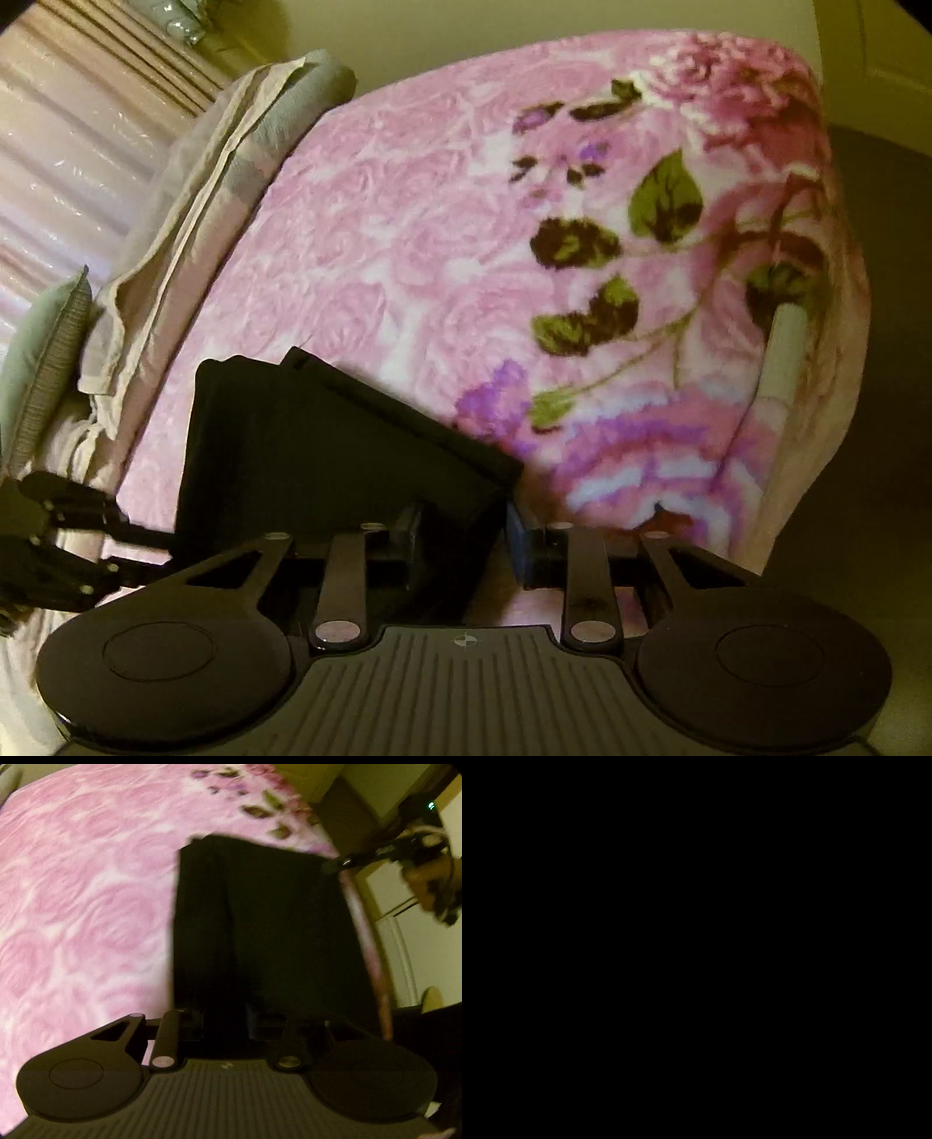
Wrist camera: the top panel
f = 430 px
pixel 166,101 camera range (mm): 1065
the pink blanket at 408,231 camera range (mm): 354
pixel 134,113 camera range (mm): 1000
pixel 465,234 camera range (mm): 312
